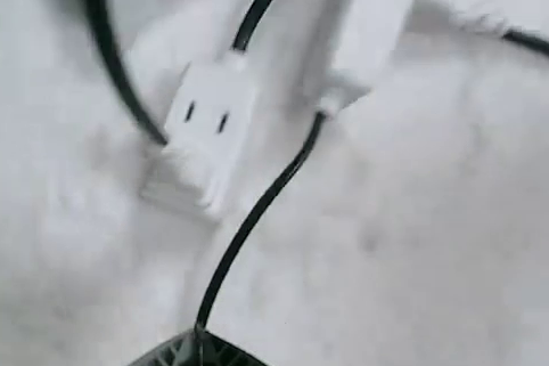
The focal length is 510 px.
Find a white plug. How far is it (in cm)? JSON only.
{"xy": [209, 122], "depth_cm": 17.2}
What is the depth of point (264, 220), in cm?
19.2
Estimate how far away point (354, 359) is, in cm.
19.0
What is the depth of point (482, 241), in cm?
18.6
